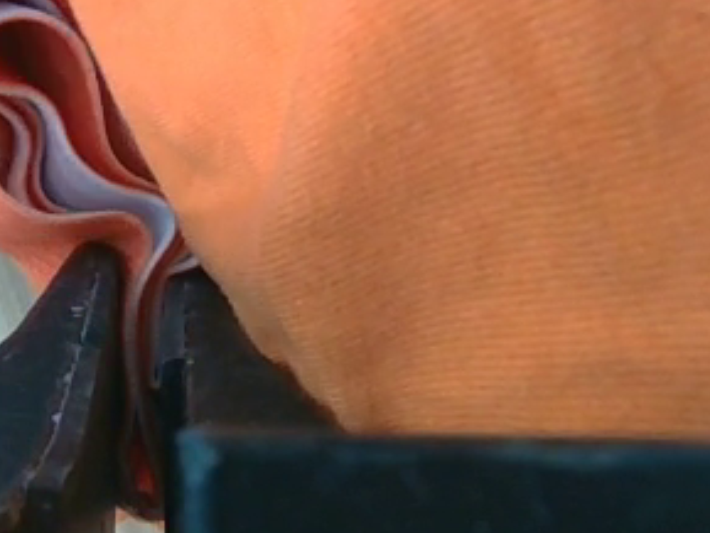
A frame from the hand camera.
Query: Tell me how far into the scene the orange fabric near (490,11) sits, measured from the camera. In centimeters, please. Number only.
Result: 7.7
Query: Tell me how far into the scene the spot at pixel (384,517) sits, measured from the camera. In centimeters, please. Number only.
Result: 3.4
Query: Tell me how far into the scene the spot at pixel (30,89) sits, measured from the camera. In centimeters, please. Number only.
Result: 12.8
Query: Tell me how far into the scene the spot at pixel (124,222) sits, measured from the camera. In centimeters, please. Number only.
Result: 13.2
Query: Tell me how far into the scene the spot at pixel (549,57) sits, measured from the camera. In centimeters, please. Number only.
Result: 7.5
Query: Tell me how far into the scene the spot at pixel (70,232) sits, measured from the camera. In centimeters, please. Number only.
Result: 13.4
